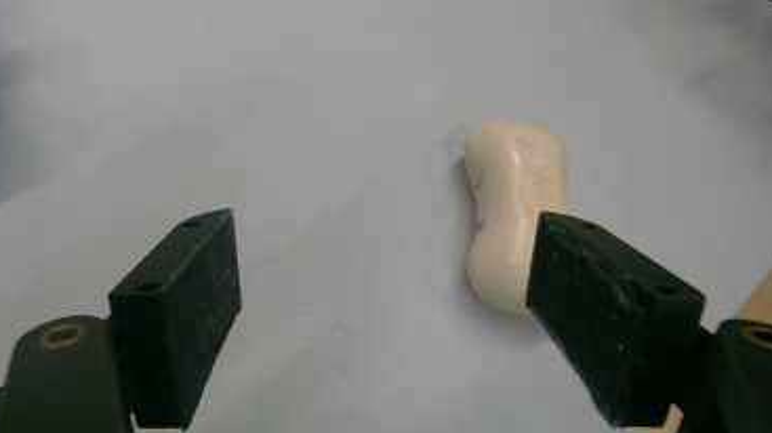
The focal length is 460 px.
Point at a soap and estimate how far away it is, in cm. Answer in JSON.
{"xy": [514, 211], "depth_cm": 18.4}
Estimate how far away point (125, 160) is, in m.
0.192
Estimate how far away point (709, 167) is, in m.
0.264
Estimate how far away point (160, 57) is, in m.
0.218
